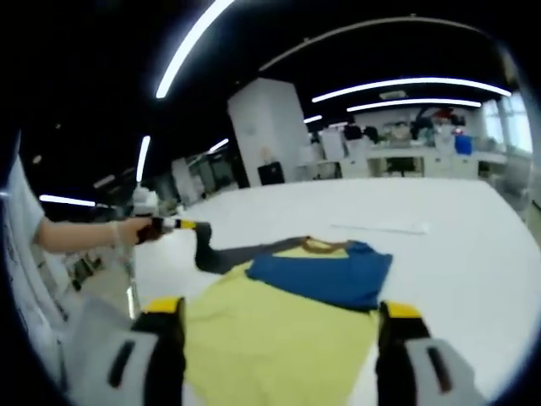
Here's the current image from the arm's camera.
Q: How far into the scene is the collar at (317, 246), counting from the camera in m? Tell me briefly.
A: Estimated at 0.43 metres.
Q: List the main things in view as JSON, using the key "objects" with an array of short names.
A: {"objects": ["shirt", "white table", "gripper jaws", "person's arm", "ceiling lights", "white pillar", "desks", "windows"]}
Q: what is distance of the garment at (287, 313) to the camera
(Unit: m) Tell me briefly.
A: That's 0.27 metres.
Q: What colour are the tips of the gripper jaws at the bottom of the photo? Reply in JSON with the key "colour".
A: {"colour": "yellow"}
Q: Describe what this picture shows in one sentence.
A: A wide-angle view from a gripper shows a long-sleeved shirt laid out on a table in an office-like room, with a person's arm reaching in from the left to hold a device near one sleeve.
